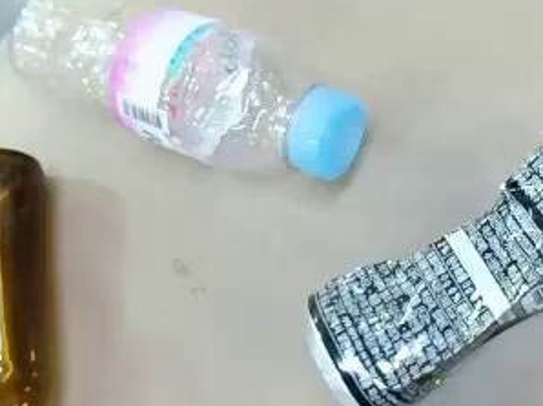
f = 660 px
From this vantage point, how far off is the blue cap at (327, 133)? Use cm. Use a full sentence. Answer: The distance from the camera to the blue cap at (327, 133) comes out to 22.5 centimetres.
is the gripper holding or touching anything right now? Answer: No gripper is visible in the photo, so nothing can be seen being held or touched.
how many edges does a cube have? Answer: 12 edges
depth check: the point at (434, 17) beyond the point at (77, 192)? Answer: no
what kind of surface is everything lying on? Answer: A plain, smooth beige or light tan surface.
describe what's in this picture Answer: A clear plastic bottle with a light blue cap, a crumpled black can covered in white print, and part of a brown glassy object at the left edge lie on a plain surface.
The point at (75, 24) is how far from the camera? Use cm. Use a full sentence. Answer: The point at (75, 24) appears at a camera distance of 27.6 centimetres.
